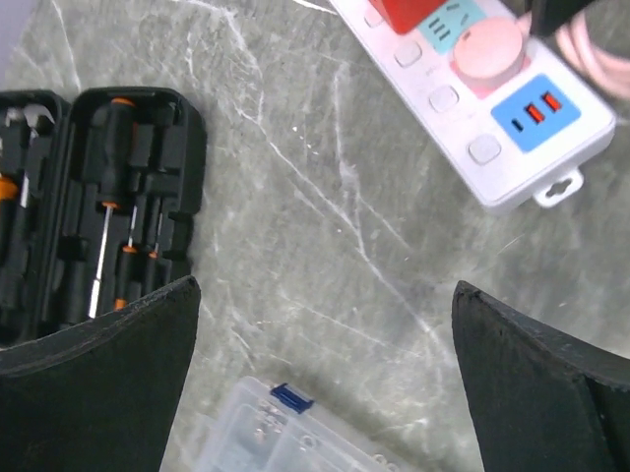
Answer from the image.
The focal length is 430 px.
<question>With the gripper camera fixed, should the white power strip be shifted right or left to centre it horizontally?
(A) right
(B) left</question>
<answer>(B) left</answer>
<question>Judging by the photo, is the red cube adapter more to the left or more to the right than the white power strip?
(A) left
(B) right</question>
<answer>(A) left</answer>
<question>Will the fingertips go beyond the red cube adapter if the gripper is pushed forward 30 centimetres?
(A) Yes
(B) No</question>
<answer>(A) Yes</answer>
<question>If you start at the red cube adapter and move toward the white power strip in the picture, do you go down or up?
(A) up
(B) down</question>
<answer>(B) down</answer>
